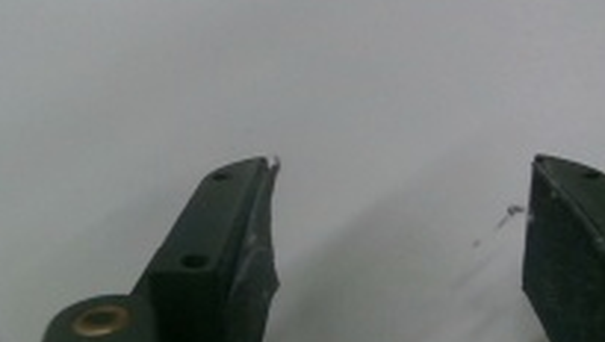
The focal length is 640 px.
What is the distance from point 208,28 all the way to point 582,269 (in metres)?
0.110

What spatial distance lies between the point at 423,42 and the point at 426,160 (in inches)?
1.27

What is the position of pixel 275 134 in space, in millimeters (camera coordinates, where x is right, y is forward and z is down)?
(-6, 143, -8)

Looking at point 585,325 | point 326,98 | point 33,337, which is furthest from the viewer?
point 326,98

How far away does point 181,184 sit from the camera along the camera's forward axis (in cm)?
13.9

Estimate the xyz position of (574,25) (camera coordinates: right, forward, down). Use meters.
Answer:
(0.065, 0.150, -0.035)

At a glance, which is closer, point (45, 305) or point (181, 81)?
point (45, 305)

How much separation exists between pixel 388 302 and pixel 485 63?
62 millimetres

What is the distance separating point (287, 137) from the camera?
0.143 metres

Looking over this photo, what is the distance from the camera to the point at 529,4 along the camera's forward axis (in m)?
0.154

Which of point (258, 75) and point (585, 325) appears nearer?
point (585, 325)

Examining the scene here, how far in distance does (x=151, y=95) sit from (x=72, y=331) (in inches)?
3.55

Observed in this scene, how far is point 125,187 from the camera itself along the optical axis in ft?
0.456

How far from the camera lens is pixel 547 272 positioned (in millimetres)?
90

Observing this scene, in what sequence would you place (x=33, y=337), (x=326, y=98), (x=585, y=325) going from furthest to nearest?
(x=326, y=98), (x=33, y=337), (x=585, y=325)

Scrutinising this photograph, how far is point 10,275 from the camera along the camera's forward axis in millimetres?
130

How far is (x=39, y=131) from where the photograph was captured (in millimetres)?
147

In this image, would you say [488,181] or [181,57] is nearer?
[488,181]

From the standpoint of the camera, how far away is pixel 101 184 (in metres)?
0.140

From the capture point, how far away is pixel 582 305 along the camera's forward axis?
0.080 meters

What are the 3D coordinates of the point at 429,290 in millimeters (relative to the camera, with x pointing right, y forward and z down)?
(25, 123, 23)

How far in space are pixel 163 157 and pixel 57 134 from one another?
25 millimetres

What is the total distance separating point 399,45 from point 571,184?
0.073 metres
